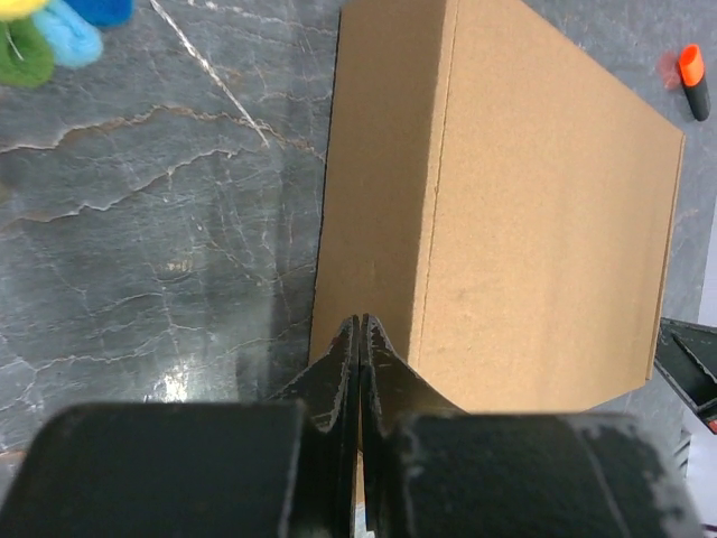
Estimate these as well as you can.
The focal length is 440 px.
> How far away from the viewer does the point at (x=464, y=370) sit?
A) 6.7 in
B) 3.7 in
A)
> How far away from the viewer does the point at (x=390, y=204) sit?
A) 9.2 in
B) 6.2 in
B)
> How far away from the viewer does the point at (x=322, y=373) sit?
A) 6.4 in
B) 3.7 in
B)
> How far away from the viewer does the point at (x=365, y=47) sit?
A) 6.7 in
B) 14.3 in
A)
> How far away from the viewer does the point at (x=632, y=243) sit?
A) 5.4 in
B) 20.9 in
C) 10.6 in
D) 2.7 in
C)
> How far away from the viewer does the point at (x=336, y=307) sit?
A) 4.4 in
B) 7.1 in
B)
